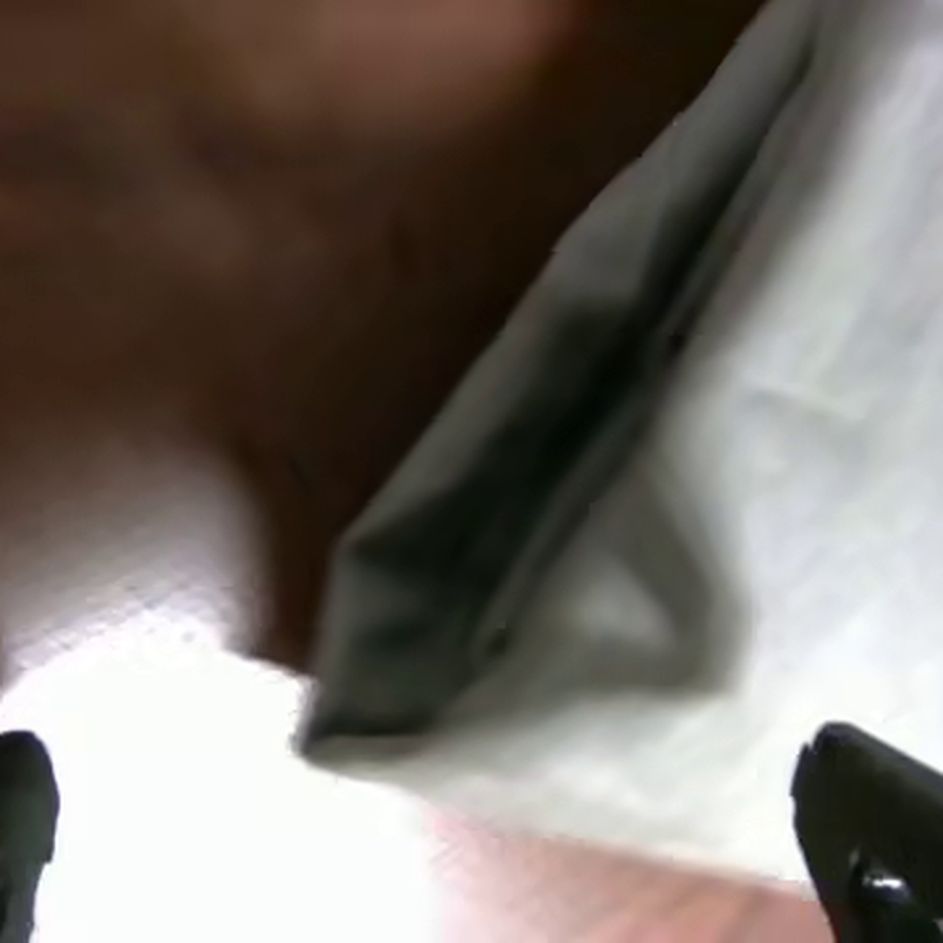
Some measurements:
(1) Depth of the shorts located at (449, 643) from the viewer? Use a full sentence.
Solution: In camera coordinates, the shorts located at (449, 643) has a depth of 13.6 centimeters.
(2) Give the lateral move that would center the gripper on the shorts located at (449, 643). Use a full sentence.
Solution: For the fingers to line up with the shorts located at (449, 643), the hand should shift 0.4 centimeters right.
